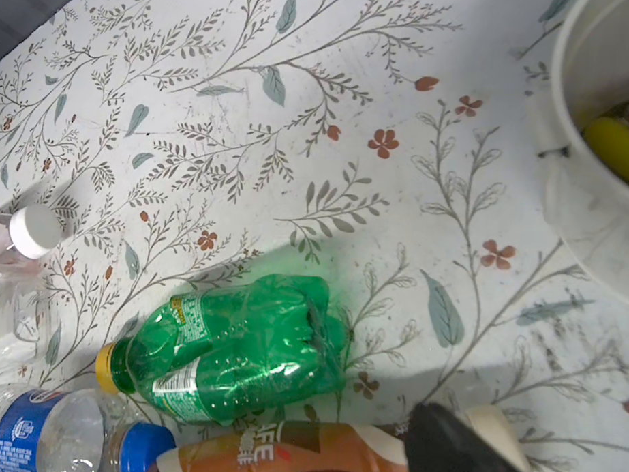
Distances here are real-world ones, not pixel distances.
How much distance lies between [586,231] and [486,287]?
63mm

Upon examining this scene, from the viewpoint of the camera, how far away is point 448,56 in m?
0.284

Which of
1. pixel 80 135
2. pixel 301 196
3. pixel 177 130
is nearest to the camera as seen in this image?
pixel 301 196

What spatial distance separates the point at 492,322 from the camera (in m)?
0.251

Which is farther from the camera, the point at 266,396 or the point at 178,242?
the point at 178,242

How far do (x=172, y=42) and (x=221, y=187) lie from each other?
147 mm

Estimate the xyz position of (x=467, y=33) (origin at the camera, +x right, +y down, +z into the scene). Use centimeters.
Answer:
(8.4, -11.0, 28.3)

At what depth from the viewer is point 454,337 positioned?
0.834 feet

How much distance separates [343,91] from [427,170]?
7.3cm

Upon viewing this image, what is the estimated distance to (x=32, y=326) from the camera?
0.333m

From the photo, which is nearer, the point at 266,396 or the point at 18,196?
the point at 266,396

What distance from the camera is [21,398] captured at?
11.01 inches

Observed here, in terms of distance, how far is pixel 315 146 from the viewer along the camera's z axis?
0.301 metres

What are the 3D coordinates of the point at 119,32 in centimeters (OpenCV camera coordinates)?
(-18.9, -18.7, 40.2)

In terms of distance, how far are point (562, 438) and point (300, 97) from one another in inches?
8.22

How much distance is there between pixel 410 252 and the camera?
0.269 meters

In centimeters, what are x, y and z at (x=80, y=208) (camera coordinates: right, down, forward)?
(-20.4, -2.1, 36.7)

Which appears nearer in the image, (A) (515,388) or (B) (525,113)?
(A) (515,388)

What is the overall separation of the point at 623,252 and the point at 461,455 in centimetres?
12.3

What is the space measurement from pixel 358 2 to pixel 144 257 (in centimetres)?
22.8

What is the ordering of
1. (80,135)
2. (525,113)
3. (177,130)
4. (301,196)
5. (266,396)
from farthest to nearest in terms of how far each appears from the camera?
(80,135), (177,130), (301,196), (525,113), (266,396)

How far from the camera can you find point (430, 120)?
0.280 meters

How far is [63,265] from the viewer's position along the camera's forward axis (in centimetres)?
36.0
